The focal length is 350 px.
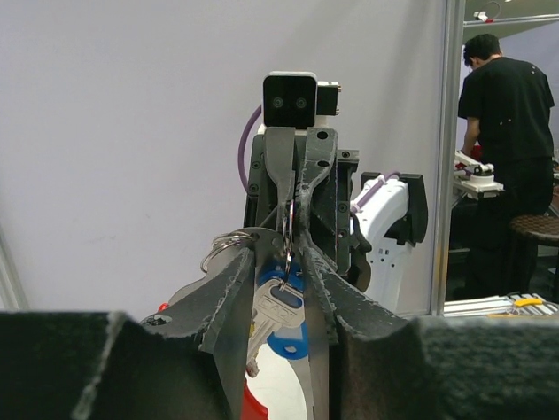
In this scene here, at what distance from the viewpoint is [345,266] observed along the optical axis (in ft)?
0.71

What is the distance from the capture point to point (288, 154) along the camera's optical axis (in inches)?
8.71

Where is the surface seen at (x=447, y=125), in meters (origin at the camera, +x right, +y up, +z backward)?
(0.359, 0.181, -0.738)

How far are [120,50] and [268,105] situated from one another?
1.760ft

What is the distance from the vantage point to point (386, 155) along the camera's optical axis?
761mm

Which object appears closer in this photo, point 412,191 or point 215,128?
point 412,191

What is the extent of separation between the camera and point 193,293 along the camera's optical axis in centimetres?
9.3

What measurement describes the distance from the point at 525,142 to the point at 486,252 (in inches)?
25.40

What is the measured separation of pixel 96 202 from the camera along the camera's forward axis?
0.75 m

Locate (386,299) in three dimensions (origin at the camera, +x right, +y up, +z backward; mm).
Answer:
(165, -137, -532)

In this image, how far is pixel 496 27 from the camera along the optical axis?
2.46 m

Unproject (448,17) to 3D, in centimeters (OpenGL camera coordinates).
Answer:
(33.3, 38.0, -67.9)

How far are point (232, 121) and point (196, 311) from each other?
0.67 metres

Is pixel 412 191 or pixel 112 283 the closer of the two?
pixel 412 191

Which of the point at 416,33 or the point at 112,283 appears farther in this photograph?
the point at 112,283

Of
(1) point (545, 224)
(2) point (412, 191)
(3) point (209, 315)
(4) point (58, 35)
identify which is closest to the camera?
(3) point (209, 315)

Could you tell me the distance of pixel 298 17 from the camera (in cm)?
66.3

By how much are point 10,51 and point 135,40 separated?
0.780 feet

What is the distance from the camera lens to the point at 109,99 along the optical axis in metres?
0.68

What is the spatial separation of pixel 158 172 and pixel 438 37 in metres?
0.64

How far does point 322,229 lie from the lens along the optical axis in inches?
8.35

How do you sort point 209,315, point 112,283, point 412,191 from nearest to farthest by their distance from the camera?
point 209,315, point 412,191, point 112,283

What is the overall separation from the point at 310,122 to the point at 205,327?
8.94 inches
